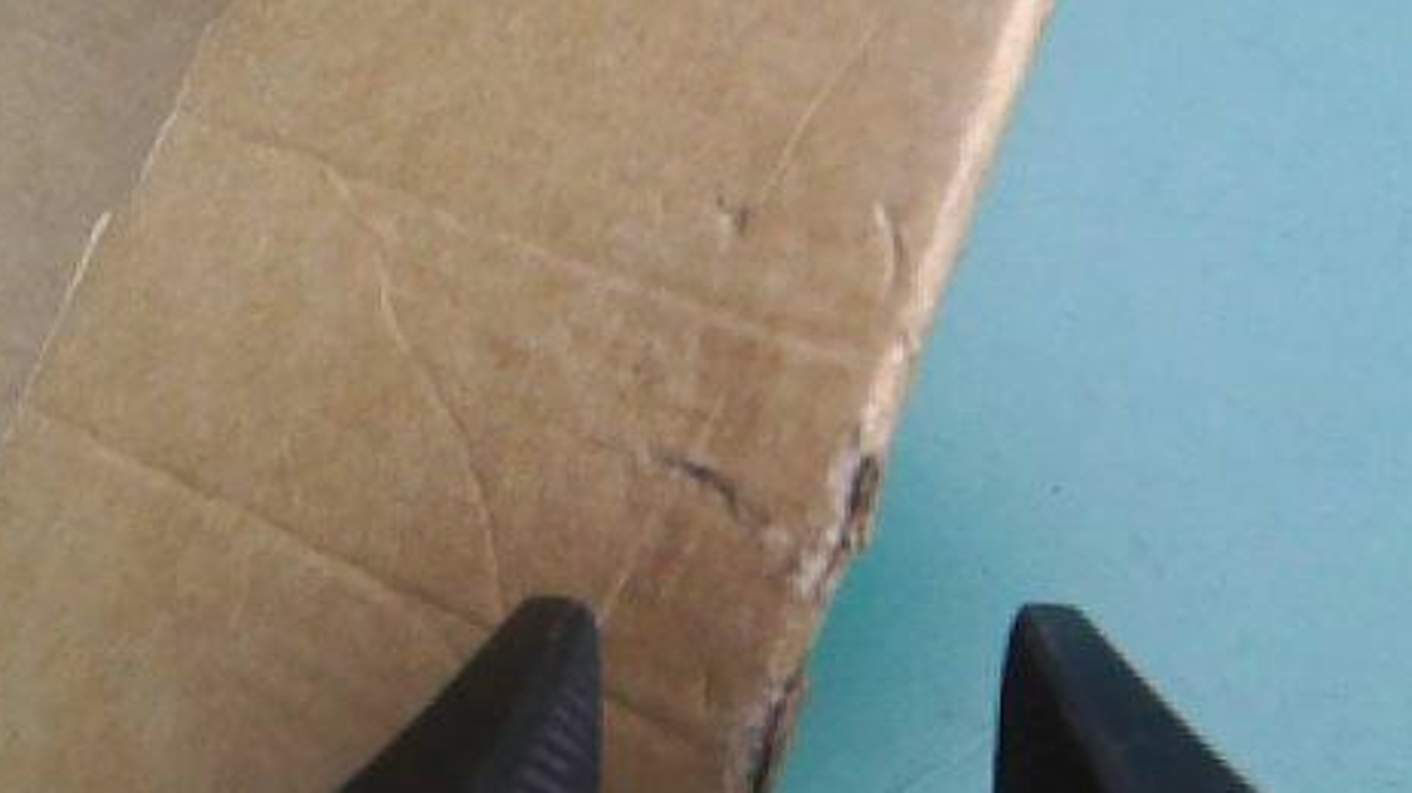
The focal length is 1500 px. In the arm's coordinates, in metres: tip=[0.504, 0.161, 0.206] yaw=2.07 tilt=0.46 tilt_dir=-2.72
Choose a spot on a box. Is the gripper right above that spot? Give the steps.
Box: pixel (519, 269)
Going straight down, the gripper lands at: (797, 700)
Offset right in the picture ≈ -0.027 m
Offset up in the picture ≈ 0.039 m
Picture right, in the arm's axes = (cos(yaw), sin(yaw)) = (cos(2.07), sin(2.07)) = (-0.479, 0.878)
Picture up, in the arm's axes = (-sin(yaw), cos(yaw)) = (-0.878, -0.479)
Move = offset right × picture right + offset up × picture up = -0.027 × (-0.479, 0.878) + 0.039 × (-0.878, -0.479) = (-0.021, -0.042) m
Target = tip + move = (0.504, 0.161) + (-0.021, -0.042) = (0.483, 0.119) m
Length of the move = √((-0.021)² + (-0.042)²) = 0.047 m
Lined up (within 0.02 m)? 0.047 ≥ 0.02, so no
